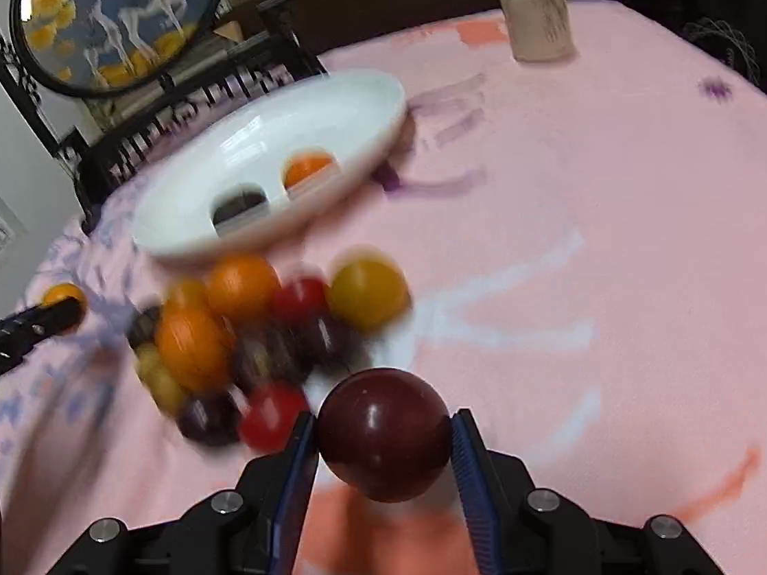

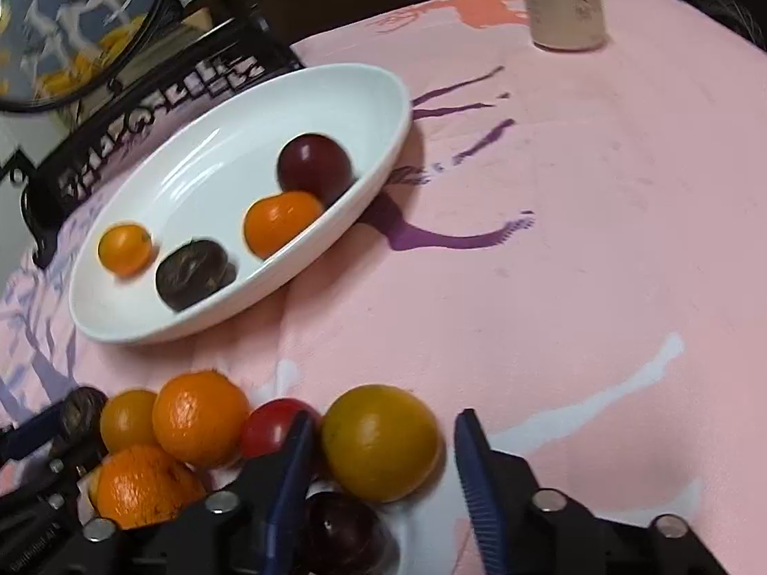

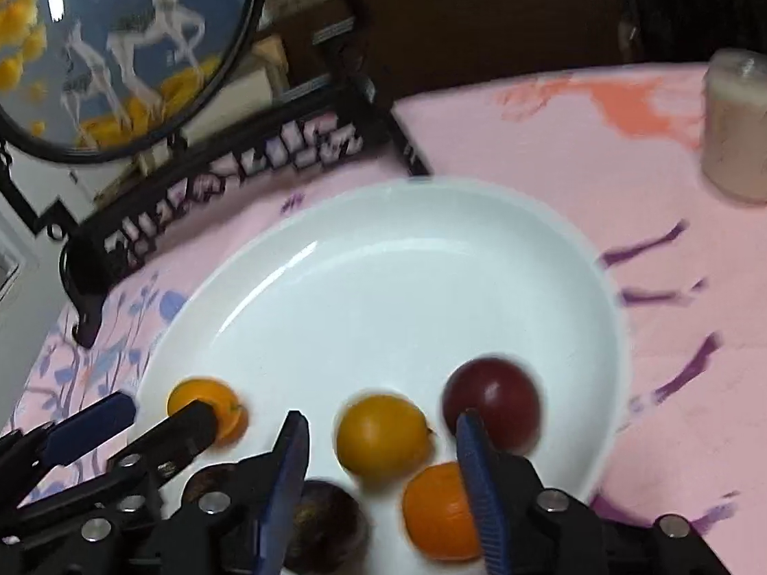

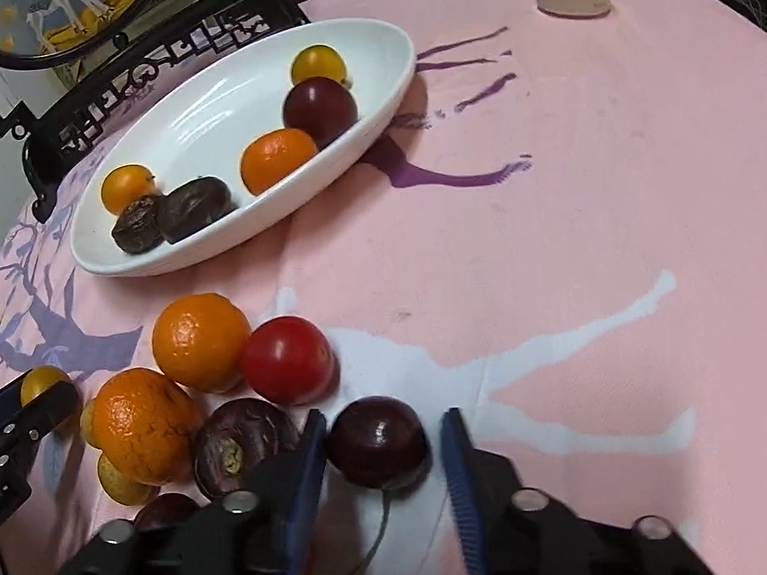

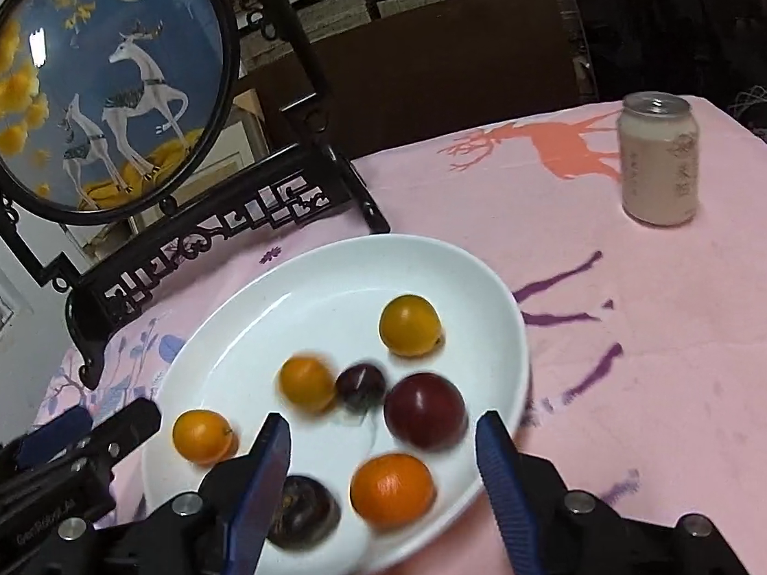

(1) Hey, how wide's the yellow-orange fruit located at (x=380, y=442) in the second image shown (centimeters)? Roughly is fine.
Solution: 3 centimetres, roughly.
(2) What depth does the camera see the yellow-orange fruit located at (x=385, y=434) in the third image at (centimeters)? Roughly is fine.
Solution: Its depth is about 15 centimetres.
